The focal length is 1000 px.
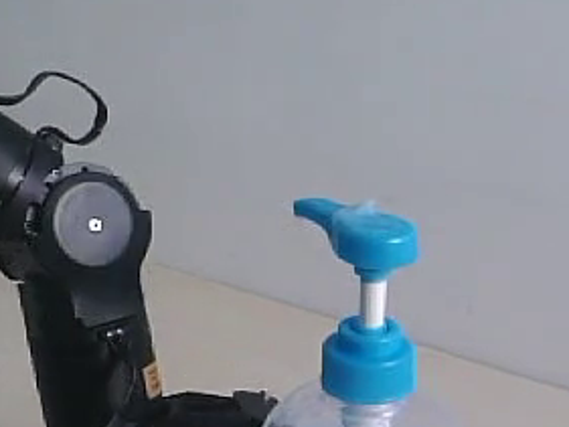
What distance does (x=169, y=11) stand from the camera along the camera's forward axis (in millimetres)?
901

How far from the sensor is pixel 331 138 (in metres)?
0.848

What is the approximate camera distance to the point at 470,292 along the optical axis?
81.9cm

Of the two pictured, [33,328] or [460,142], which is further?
[460,142]

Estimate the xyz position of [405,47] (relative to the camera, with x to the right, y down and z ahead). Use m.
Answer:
(0.093, -0.128, 0.784)

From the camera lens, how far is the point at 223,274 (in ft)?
3.181

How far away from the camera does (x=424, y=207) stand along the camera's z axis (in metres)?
0.820

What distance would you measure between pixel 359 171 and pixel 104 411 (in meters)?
0.436

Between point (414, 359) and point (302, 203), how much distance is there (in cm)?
7.6

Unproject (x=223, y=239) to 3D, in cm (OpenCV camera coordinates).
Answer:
(-5.8, 2.5, 95.4)

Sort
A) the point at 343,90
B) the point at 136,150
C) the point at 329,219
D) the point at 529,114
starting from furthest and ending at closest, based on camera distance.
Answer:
1. the point at 136,150
2. the point at 343,90
3. the point at 529,114
4. the point at 329,219

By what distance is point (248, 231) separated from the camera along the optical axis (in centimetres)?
93.4

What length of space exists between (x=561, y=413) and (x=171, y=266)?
421 millimetres

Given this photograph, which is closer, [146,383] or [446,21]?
[146,383]

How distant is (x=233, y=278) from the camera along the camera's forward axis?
963 millimetres

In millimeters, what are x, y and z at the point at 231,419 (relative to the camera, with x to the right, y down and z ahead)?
(-25, 99, 470)

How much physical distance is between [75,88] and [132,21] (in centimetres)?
11.7

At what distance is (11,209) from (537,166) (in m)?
0.447

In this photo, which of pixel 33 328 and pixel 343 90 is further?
pixel 343 90

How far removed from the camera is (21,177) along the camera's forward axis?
43.3 cm

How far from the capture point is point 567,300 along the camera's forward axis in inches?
30.37

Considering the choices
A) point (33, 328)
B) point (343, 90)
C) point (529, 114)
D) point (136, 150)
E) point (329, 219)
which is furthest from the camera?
point (136, 150)

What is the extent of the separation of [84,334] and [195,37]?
1.625 ft
